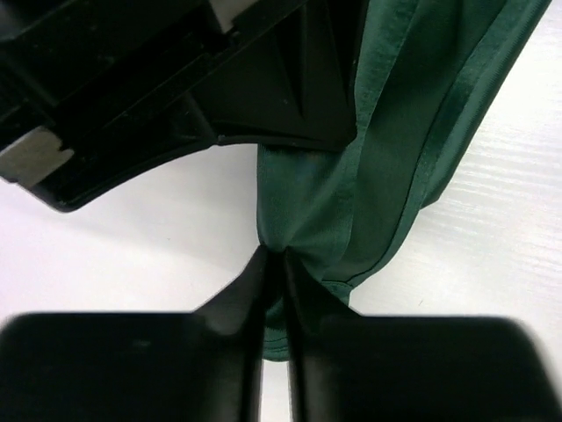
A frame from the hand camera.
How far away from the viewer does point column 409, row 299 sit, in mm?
about 201 millimetres
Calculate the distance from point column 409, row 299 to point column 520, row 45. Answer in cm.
about 13.6 centimetres
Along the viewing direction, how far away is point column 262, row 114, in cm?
about 10.2 centimetres
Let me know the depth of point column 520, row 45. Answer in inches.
about 5.5 inches
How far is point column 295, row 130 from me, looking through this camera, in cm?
about 11.5 centimetres
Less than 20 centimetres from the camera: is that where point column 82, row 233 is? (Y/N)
N
